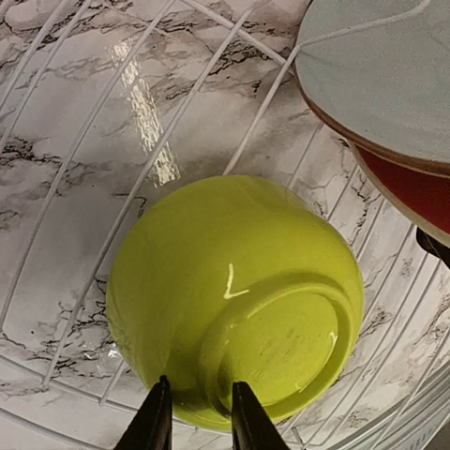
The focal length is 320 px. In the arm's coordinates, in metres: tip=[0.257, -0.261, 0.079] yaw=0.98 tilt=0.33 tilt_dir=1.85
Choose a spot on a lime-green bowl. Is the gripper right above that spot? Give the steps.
Lime-green bowl: at (235, 286)
Where the gripper would land: (202, 396)
Offset right in the image ≈ 0.011 m
Offset up in the image ≈ 0.037 m
Image right, in the arm's axes = (cos(yaw), sin(yaw)) = (cos(0.98), sin(0.98)) = (0.557, 0.830)
Image up, in the arm's axes = (-sin(yaw), cos(yaw)) = (-0.830, 0.557)
Move = offset right · image right + offset up · image up = 0.011 · (0.557, 0.830) + 0.037 · (-0.830, 0.557) = (-0.025, 0.030) m
Target = tip + move = (0.257, -0.261) + (-0.025, 0.030) = (0.232, -0.231) m
Distance to move = √((-0.025)² + 0.030²) = 0.039 m
Lined up (within 0.02 m)? 0.039 ≥ 0.02, so no
